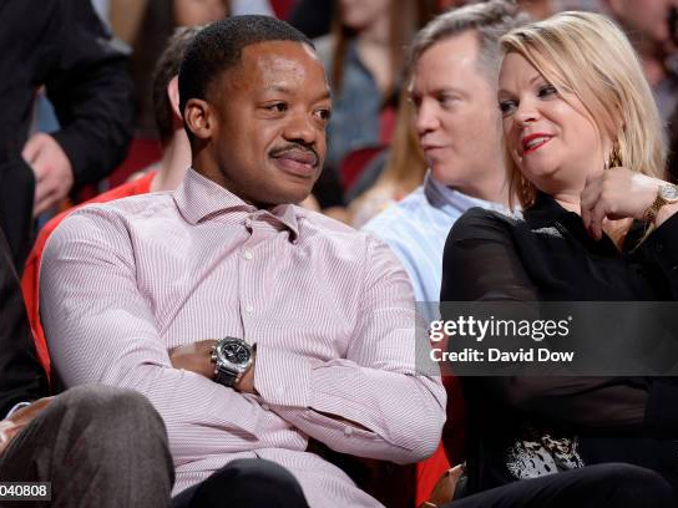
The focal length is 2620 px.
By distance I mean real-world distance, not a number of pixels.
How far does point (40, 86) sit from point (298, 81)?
189cm

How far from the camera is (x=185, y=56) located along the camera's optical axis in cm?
534

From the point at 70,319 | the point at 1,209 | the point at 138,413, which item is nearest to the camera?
the point at 138,413

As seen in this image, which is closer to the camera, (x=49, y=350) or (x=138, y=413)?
(x=138, y=413)

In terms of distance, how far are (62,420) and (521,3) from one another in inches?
228

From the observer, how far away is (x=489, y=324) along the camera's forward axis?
15.6 feet

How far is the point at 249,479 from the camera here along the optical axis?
12.7 ft

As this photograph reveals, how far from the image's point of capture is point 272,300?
189 inches

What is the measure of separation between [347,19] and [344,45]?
4.8 inches

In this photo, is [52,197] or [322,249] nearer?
[322,249]

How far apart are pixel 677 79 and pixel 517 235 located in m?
4.61

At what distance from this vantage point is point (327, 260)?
4996 mm

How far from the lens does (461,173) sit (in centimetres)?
691

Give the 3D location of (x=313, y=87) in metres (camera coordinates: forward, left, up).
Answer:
(5.06, 0.05, 0.32)

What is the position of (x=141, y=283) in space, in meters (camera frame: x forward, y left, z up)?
(4.73, 0.36, -0.05)

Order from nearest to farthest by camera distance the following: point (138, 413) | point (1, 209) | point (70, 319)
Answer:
1. point (138, 413)
2. point (70, 319)
3. point (1, 209)

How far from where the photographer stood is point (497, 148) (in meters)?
6.94

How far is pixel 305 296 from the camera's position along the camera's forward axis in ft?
15.9

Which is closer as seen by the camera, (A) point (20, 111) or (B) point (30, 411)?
(B) point (30, 411)

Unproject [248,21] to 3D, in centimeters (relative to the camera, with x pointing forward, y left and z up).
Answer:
(523, 18, 46)

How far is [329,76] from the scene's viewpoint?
9.65 metres

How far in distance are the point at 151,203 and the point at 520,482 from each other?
1.18 m

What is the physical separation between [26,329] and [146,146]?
14.0 feet
